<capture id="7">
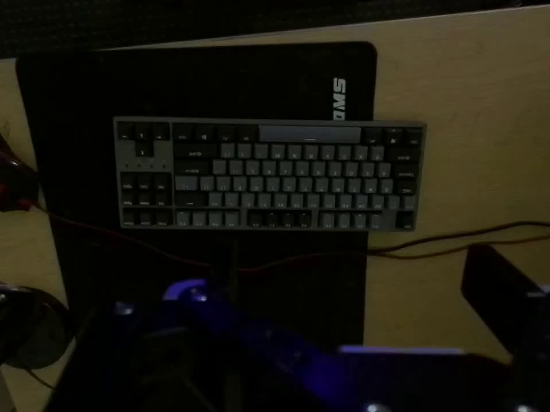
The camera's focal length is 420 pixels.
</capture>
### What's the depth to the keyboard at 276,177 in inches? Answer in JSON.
{"result_in": 19.4}

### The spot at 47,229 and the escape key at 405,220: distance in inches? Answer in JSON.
{"result_in": 17.6}

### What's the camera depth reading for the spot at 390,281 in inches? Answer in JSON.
{"result_in": 22.5}

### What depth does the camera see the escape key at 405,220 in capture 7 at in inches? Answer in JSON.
{"result_in": 20.1}

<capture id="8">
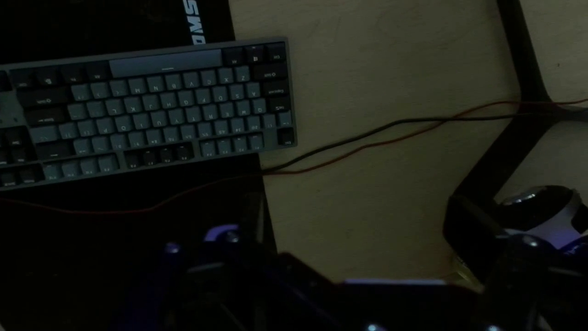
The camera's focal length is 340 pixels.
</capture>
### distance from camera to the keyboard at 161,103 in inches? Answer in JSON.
{"result_in": 15.1}

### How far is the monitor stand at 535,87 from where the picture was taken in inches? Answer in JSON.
{"result_in": 18.3}

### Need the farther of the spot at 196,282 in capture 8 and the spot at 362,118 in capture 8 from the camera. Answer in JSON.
{"result": "spot at 362,118 in capture 8"}

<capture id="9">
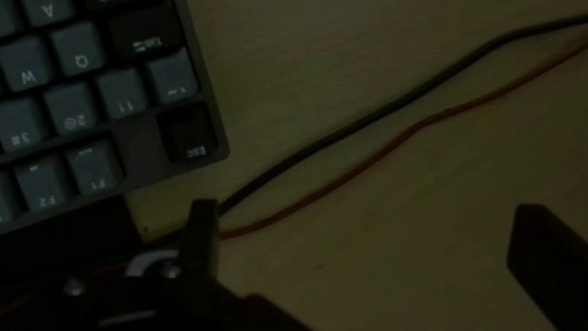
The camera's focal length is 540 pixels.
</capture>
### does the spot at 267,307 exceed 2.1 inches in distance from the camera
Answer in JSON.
{"result": true}

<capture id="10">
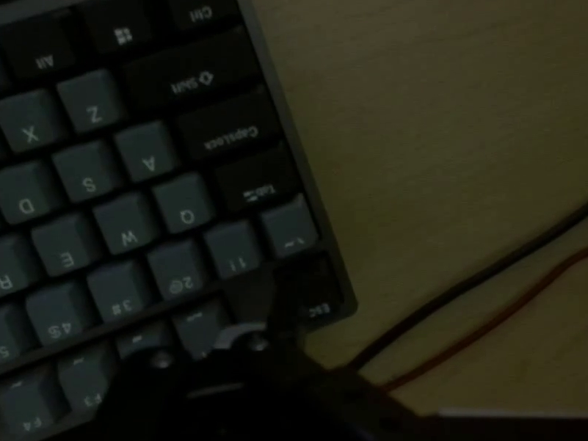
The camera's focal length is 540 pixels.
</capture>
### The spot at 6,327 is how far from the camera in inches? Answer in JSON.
{"result_in": 7.0}

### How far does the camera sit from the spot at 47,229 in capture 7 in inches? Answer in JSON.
{"result_in": 21.0}

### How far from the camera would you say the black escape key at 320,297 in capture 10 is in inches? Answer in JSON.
{"result_in": 7.5}

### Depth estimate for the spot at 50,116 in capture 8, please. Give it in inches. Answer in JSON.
{"result_in": 14.3}

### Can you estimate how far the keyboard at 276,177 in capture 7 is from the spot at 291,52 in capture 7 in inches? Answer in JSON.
{"result_in": 5.6}

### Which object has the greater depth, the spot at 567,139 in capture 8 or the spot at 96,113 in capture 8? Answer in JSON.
{"result": "spot at 567,139 in capture 8"}

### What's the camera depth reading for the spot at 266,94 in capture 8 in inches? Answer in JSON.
{"result_in": 15.5}

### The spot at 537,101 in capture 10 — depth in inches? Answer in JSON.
{"result_in": 8.4}

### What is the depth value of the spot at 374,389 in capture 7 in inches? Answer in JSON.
{"result_in": 3.0}

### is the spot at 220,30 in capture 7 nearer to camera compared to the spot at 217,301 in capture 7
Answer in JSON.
{"result": false}

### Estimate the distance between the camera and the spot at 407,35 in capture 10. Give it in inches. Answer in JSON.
{"result_in": 8.0}

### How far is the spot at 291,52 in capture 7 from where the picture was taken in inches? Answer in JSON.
{"result_in": 18.6}

